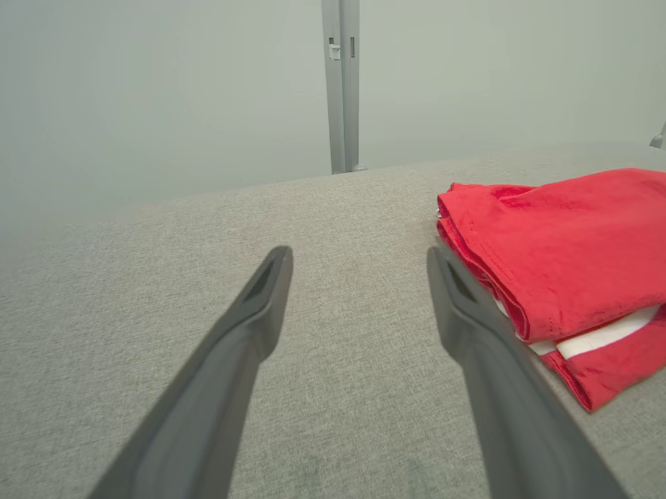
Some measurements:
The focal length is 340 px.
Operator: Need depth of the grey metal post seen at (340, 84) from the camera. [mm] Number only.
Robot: 656
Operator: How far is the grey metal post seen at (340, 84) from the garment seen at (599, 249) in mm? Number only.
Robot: 565
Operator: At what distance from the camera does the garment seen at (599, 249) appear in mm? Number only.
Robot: 229
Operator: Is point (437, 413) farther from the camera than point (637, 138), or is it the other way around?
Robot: point (637, 138)
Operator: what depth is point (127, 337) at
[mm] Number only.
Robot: 222
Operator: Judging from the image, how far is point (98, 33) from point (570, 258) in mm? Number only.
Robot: 707
